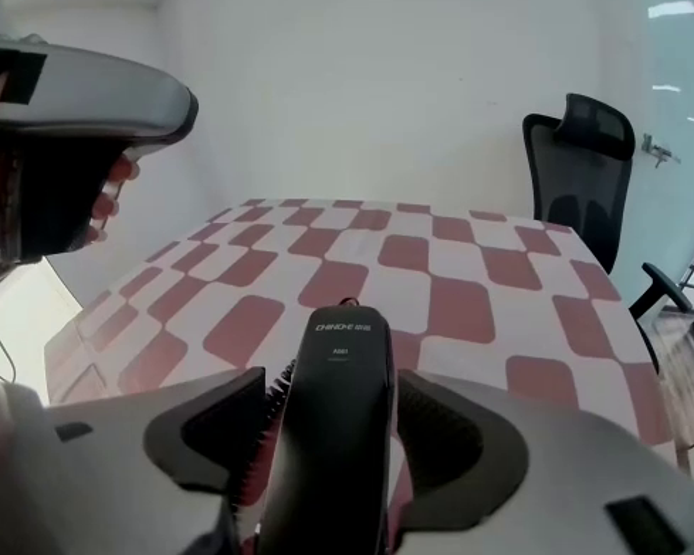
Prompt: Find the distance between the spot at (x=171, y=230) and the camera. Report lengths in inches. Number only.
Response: 42.3

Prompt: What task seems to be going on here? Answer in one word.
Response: Grasping

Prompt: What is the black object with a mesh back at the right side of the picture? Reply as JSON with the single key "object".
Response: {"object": "office chair"}

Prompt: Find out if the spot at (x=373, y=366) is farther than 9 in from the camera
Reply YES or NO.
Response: NO

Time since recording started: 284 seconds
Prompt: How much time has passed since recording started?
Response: It has been 284 seconds since recording started.

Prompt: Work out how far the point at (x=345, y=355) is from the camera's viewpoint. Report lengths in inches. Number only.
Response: 4.5

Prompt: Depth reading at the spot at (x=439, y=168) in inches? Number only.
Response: 31.4

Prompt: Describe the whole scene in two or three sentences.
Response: A gripper in the foreground holds a black handheld device with a printed brand name, above a table with a red and white checkered covering. Part of another grey and black device, with a person's fingers around it, shows at the upper left. A black office chair stands to the right, in a room with plain white walls.

